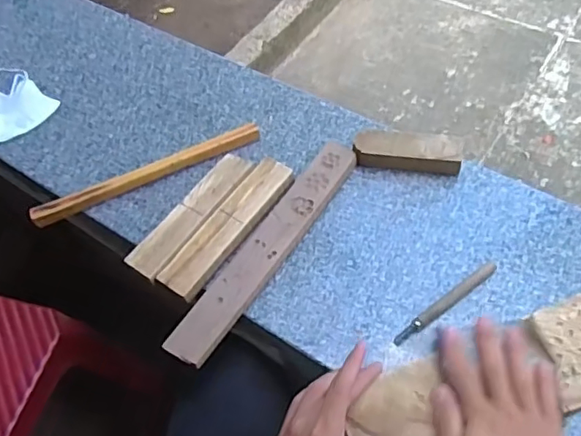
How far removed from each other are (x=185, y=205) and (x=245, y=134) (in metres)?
0.127

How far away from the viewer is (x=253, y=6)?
244.8 centimetres

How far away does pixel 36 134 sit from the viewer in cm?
77.2

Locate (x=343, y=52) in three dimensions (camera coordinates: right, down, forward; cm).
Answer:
(18.6, -58.3, 204.0)

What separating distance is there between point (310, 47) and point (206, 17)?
24.01 inches

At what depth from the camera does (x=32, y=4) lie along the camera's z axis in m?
0.939

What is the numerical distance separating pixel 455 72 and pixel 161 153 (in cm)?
145.9

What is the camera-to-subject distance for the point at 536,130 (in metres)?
1.768

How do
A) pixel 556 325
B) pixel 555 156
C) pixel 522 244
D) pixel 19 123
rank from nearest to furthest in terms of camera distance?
pixel 556 325 → pixel 522 244 → pixel 19 123 → pixel 555 156

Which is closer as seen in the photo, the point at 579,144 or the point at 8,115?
the point at 8,115

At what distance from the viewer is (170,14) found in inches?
96.10

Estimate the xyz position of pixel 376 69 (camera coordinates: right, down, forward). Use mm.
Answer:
(295, -508, 1991)

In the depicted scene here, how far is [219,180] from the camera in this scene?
2.181 ft

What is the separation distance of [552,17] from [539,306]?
180.2 centimetres

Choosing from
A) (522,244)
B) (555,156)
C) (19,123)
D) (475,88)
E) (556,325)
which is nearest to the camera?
(556,325)

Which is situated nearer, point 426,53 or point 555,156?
point 555,156

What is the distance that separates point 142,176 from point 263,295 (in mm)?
224

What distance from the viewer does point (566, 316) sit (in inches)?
21.61

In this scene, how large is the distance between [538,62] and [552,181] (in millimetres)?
487

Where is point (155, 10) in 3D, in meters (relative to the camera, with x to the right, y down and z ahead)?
(-0.575, -0.884, 2.471)

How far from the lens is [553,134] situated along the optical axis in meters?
1.749

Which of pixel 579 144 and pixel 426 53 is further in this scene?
pixel 426 53

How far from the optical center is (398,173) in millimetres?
683
